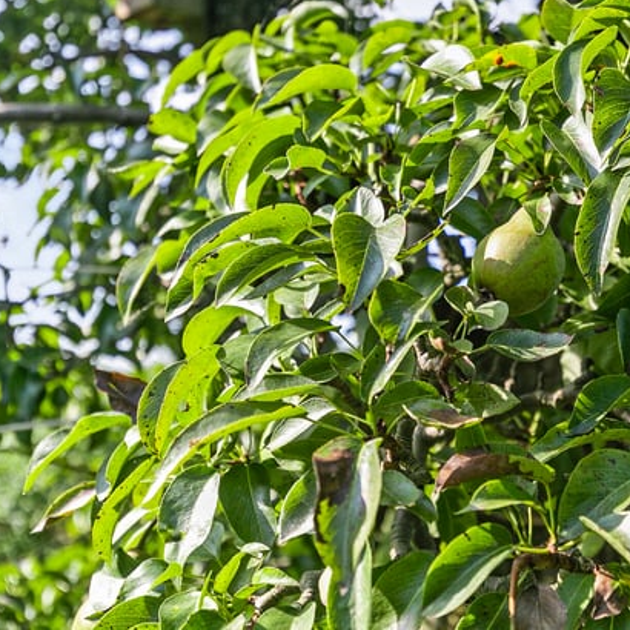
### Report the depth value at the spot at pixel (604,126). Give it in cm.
128.7

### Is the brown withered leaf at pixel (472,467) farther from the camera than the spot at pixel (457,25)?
no

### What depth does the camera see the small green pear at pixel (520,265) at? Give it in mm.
1403

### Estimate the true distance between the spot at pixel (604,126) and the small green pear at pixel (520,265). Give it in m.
0.159

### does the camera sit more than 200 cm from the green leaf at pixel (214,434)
no

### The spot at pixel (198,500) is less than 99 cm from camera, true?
no

